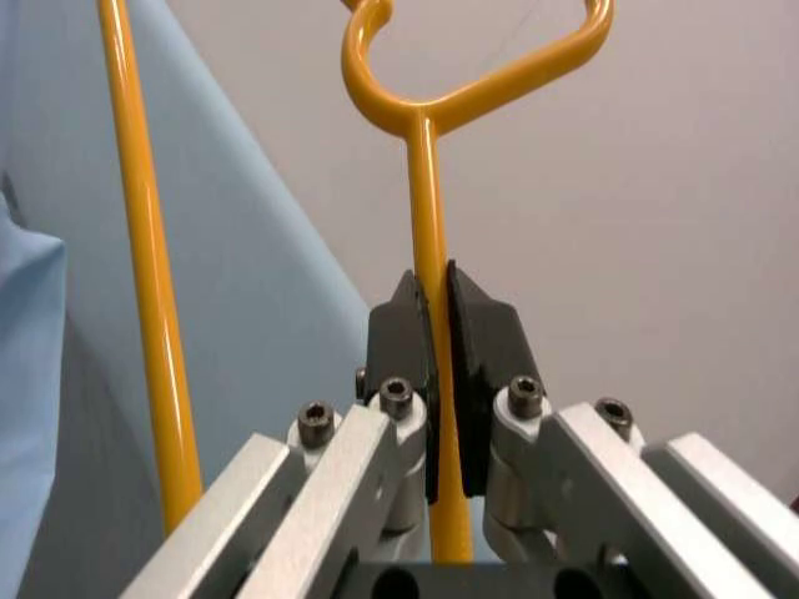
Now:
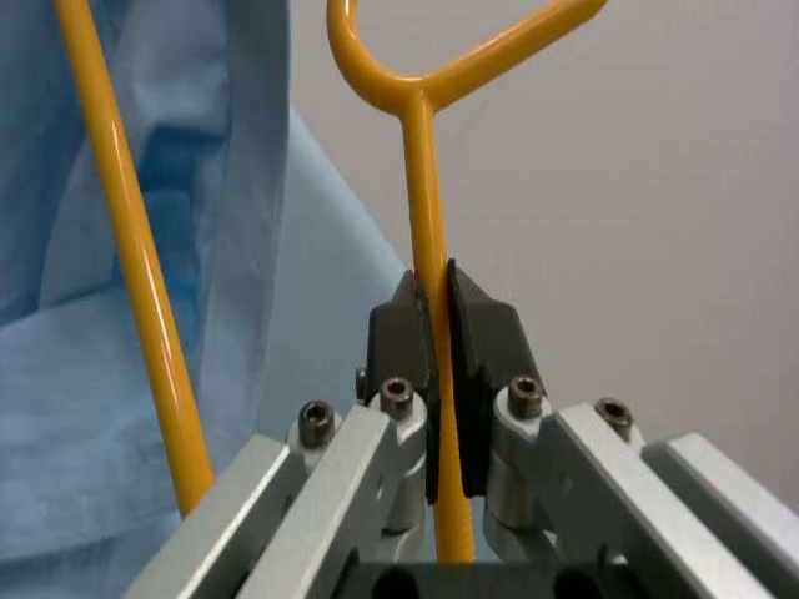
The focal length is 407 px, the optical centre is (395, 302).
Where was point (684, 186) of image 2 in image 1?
[618, 196]
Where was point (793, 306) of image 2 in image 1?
[723, 309]
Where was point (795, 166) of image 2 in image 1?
[719, 176]
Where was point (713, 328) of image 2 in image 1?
[649, 332]
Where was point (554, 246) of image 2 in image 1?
[497, 256]
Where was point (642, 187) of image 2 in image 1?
[578, 198]
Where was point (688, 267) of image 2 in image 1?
[623, 273]
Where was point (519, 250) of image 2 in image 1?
[464, 260]
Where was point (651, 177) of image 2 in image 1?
[586, 188]
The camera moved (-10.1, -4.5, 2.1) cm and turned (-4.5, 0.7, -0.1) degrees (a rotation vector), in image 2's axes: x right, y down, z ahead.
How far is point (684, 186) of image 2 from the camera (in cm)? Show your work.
In image 1: (618, 196)
Lens distortion: small, but non-square pixels can throw off triangulation
Estimated depth ≈ 64.5 cm
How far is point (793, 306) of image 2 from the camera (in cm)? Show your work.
In image 1: (723, 309)
Lens distortion: small
Without the rotation = (723, 309) rotated by (4.5, -0.7, 0.1) degrees = (715, 278)
Parallax in x = 715 - 793 = -78 px
Pixels from centre = 715 - 395 = 320 px
Depth = (focal length × move right - pixels from centre × move ahead) / parallax = (407 × (-10.1) - 320 × 2.1) / (-78) = (-4110.7 - 672) / (-78) = -4782.7 / (-78) = 61.3 cm
